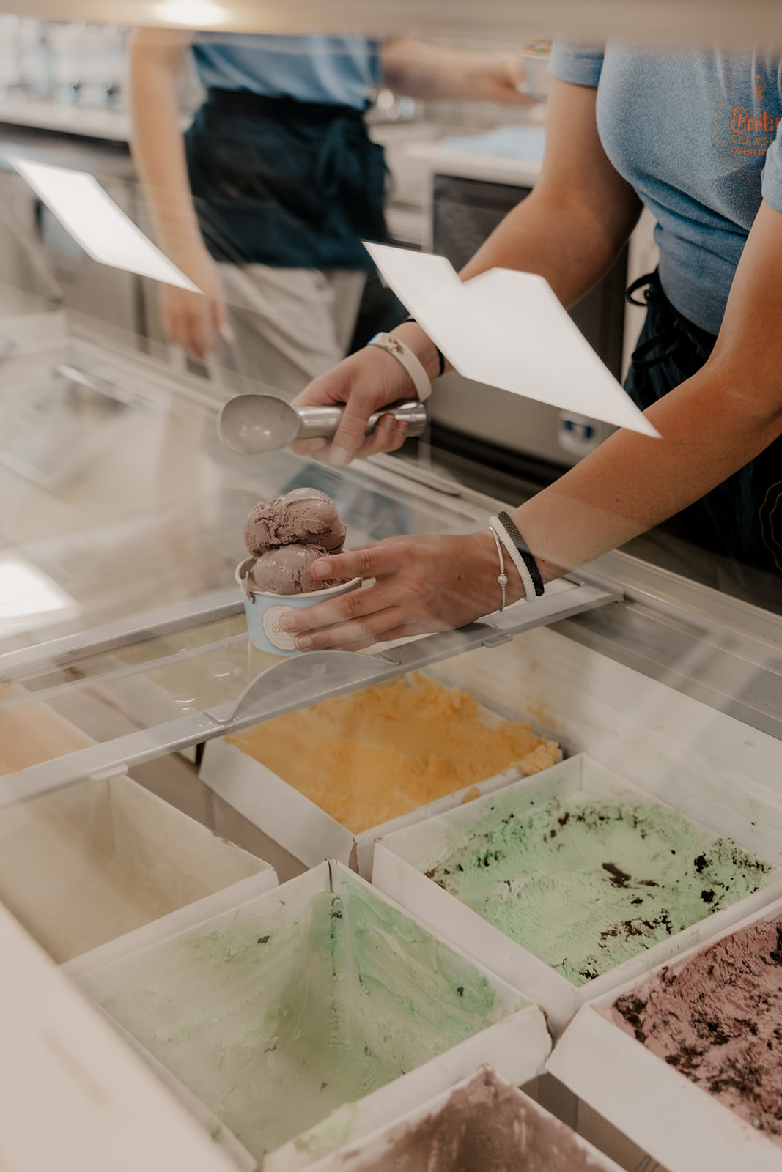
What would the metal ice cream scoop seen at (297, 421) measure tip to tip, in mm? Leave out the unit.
175

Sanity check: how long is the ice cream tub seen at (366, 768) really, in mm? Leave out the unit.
285

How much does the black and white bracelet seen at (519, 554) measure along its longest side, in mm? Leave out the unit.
68

